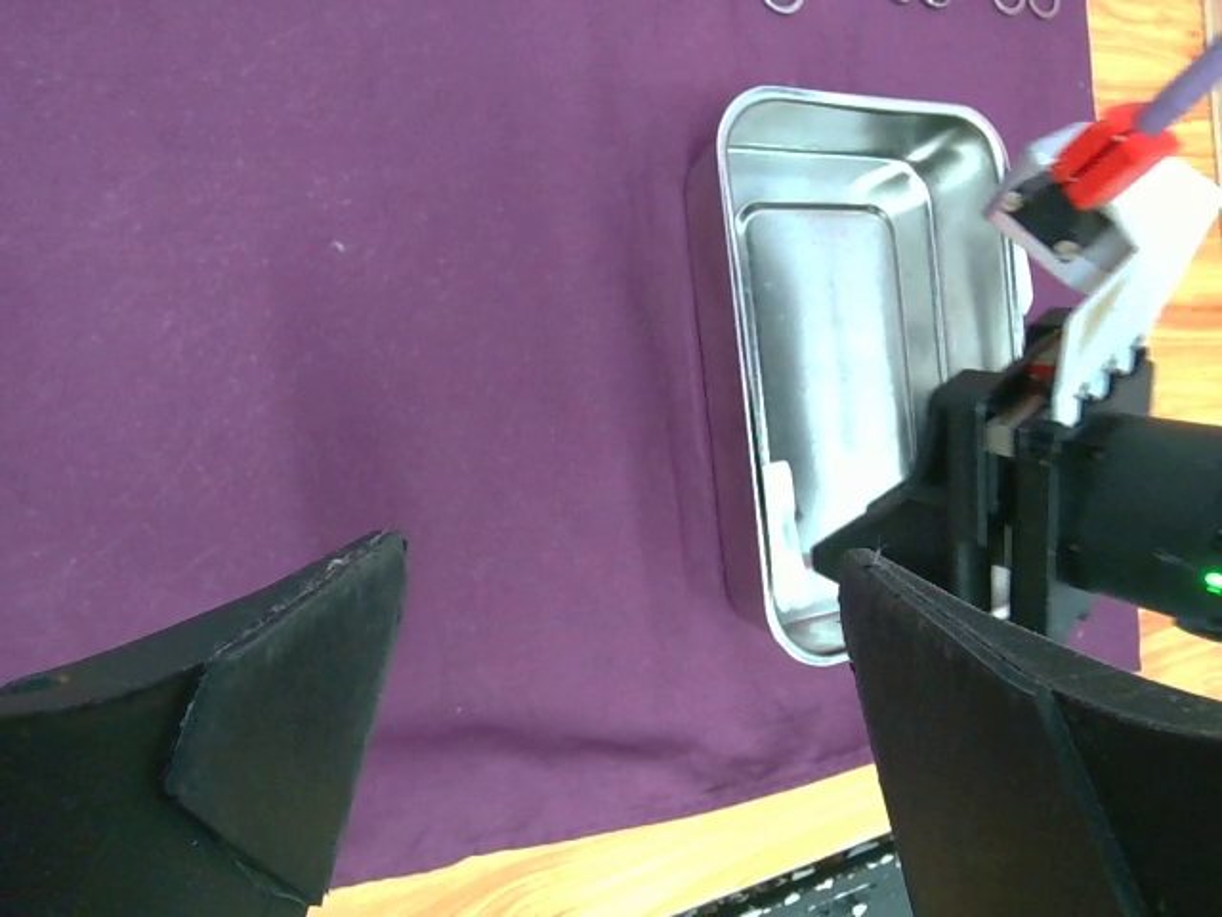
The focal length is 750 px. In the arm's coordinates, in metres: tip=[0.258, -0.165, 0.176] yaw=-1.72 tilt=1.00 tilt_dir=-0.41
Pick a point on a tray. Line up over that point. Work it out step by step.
Tray: pixel (854, 276)
Where the gripper would land: (475, 536)
Gap right in the picture ≈ 0.183 m
Gap up in the picture ≈ 0.132 m
Picture right, in the arm's axes = (cos(yaw), sin(yaw)) = (cos(-1.72), sin(-1.72)) = (-0.149, -0.989)
Picture up, in the arm's axes = (-sin(yaw), cos(yaw)) = (0.989, -0.149)
Move = gap right * picture right + gap up * picture up = 0.183 * (-0.149, -0.989) + 0.132 * (0.989, -0.149) = (0.103, -0.201) m
New position = tip + move = (0.258, -0.165) + (0.103, -0.201) = (0.361, -0.366) m
Distance to move = sqrt(0.103^2 + (-0.201)^2) = 0.226 m
Already lined up (within 0.02 m)? 0.226 >= 0.02, so no
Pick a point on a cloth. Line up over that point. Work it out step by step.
Cloth: pixel (346, 272)
Where the gripper would land: (475, 536)
Gap right in the picture ≈ -0.054 m
Gap up in the picture ≈ 0.099 m
Picture right, in the arm's axes = (cos(yaw), sin(yaw)) = (cos(-1.72), sin(-1.72)) = (-0.149, -0.989)
Picture up, in the arm's axes = (-sin(yaw), cos(yaw)) = (0.989, -0.149)
Move = gap right * picture right + gap up * picture up = -0.054 * (-0.149, -0.989) + 0.099 * (0.989, -0.149) = (0.106, 0.039) m
New position = tip + move = (0.258, -0.165) + (0.106, 0.039) = (0.364, -0.126) m
Distance to move = sqrt(0.106^2 + 0.039^2) = 0.113 m
Already lined up (within 0.02 m)? 0.113 >= 0.02, so no
